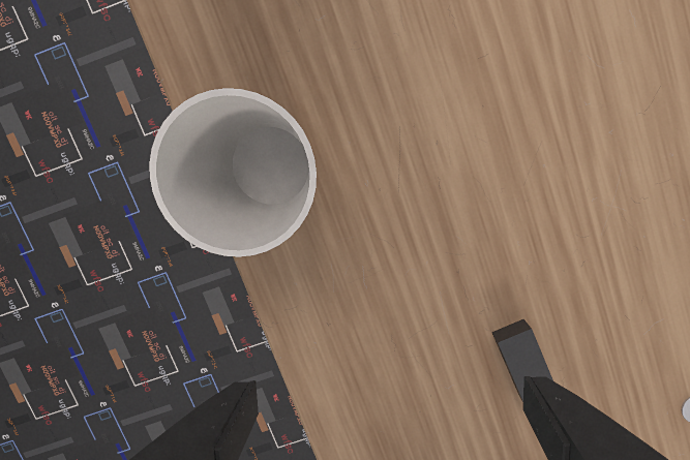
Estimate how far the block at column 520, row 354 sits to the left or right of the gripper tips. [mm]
It comes to 84 millimeters right.
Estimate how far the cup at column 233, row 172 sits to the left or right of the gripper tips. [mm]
It comes to 94 millimeters left.
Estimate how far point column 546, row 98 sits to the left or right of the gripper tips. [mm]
It comes to 96 millimeters right.
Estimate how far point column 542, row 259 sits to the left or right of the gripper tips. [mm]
It comes to 100 millimeters right.
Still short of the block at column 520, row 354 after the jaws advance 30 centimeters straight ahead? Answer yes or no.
No.
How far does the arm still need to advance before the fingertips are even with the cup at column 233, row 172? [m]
Something like 0.190 meters.
